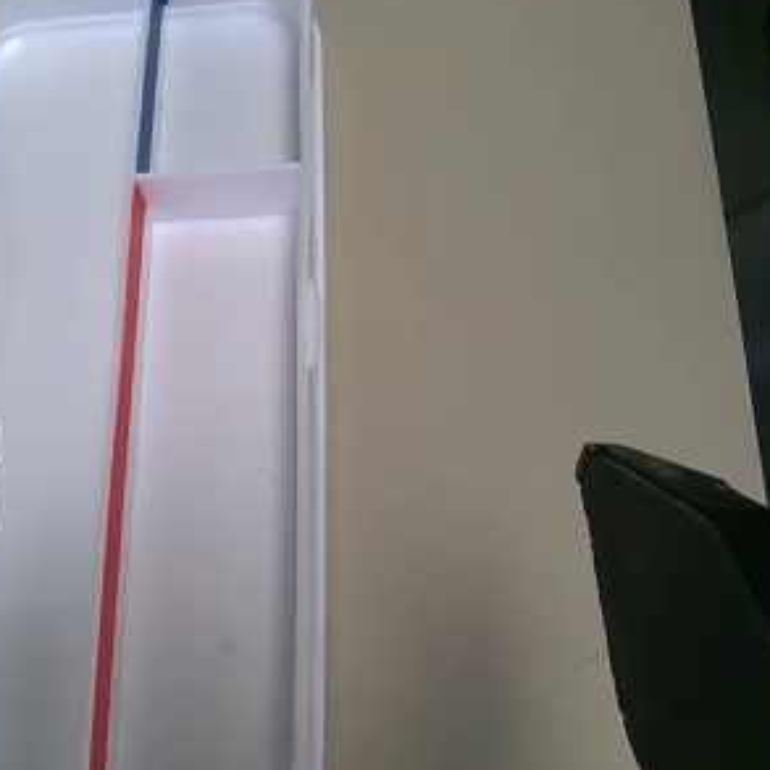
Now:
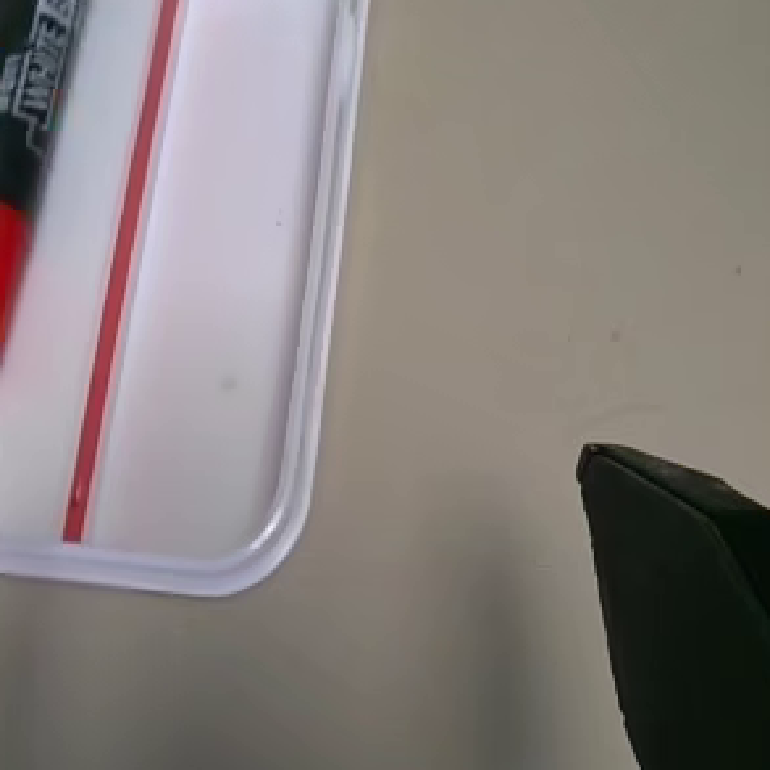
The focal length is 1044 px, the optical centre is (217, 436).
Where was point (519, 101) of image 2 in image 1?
[475, 331]
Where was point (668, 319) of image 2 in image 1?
hidden
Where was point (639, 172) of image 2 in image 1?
[599, 393]
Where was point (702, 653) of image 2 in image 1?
on the gripper
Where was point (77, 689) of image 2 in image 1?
out of view
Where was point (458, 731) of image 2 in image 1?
out of view
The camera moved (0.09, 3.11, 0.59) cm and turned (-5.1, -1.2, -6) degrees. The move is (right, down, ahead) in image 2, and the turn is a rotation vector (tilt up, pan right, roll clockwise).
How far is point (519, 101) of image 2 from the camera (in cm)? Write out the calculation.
Same point in image 1: (475, 331)
Lens distortion: small
Corrected for the turn = (475, 331) rotated by (5.1, 1.2, 6) degrees = (516, 265)
Disparity in y = 265 − 101 = 164 px
Pixels from centre = 265 − 436 = -171 px
Depth = (focal length × move down − pixels from centre × move ahead) / disparity = (1044 × 3.11 − (-171) × 0.59) / 164 = (3246.84 − (-100.89)) / 164 = 3347.73 / 164 = 20.4 cm
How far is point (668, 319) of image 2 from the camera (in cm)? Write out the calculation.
Same point in image 1: hidden, so can't triangulate
Estimated depth ≈ 18.1 cm
